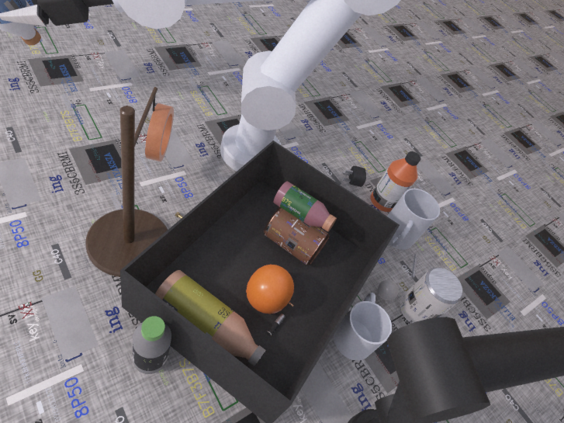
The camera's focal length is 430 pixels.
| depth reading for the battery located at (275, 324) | 0.746 metres |
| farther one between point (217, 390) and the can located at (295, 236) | the can located at (295, 236) |
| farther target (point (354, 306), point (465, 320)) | point (465, 320) |
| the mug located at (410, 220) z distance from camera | 0.868 metres |
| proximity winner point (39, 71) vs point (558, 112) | point (39, 71) |
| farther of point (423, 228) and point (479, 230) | point (479, 230) |
